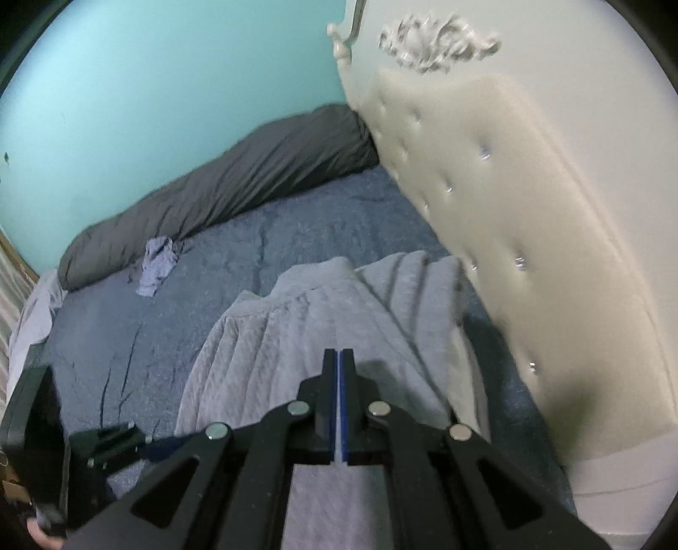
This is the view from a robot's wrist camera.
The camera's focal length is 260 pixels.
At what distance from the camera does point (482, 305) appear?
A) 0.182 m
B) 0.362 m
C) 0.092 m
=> B
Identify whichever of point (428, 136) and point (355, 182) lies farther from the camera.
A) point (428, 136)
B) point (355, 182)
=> B
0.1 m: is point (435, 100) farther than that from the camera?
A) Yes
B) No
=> A
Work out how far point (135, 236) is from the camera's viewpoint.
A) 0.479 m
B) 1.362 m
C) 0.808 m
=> C
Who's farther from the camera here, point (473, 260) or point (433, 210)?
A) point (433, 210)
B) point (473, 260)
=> A
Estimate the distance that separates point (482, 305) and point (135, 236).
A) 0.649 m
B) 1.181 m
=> B
